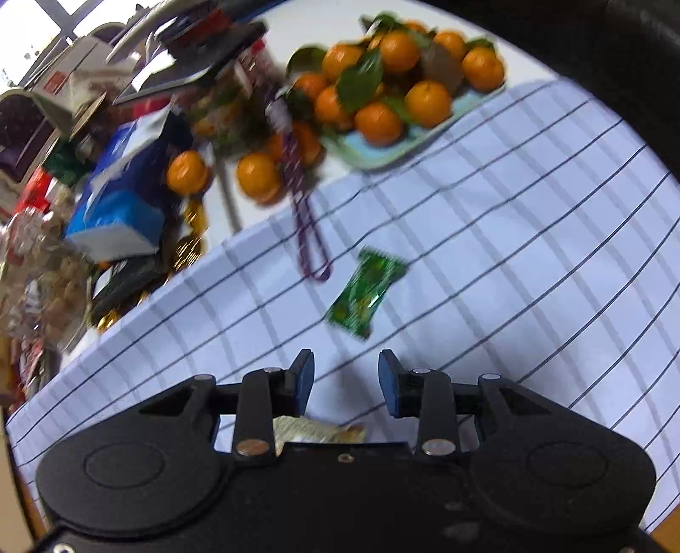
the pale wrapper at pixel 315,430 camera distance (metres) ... 0.173
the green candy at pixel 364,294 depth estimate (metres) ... 0.202
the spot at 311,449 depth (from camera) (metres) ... 0.057
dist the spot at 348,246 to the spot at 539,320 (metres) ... 0.142
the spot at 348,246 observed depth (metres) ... 0.228
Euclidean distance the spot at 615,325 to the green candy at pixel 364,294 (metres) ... 0.175
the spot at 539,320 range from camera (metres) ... 0.172
